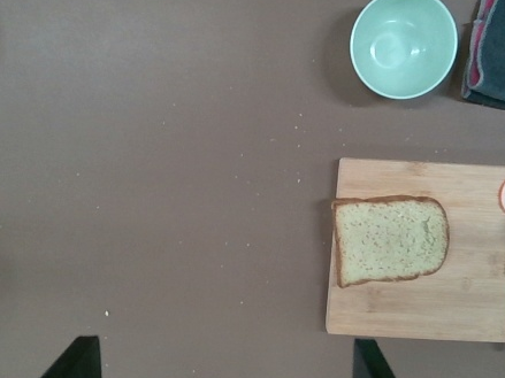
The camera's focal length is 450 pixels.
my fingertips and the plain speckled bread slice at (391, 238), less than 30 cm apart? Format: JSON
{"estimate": false}
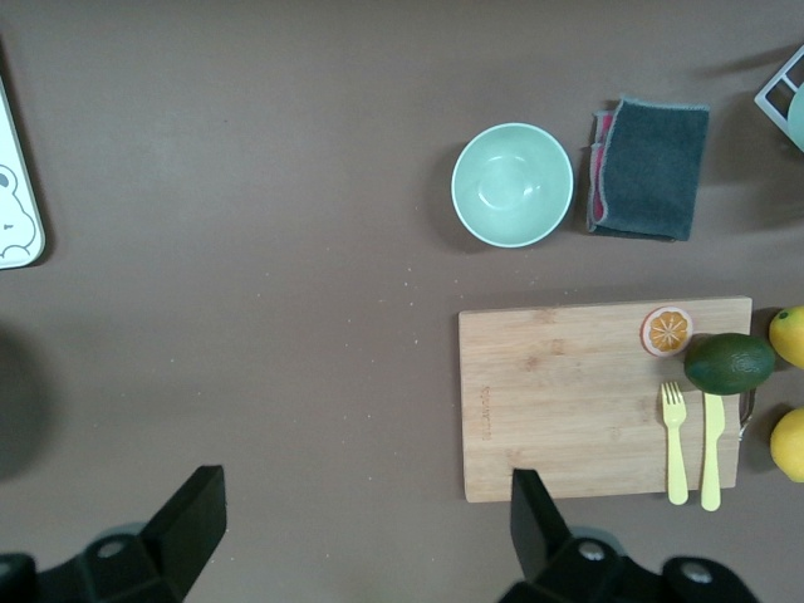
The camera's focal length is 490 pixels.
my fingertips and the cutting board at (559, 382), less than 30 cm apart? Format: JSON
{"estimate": false}
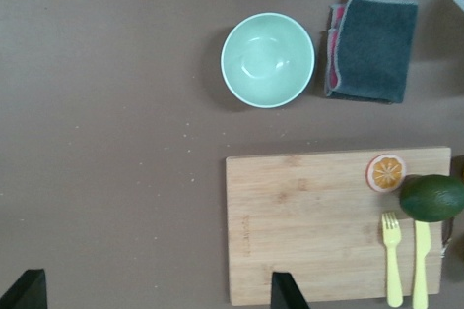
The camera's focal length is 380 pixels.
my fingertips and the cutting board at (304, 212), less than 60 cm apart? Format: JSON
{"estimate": true}
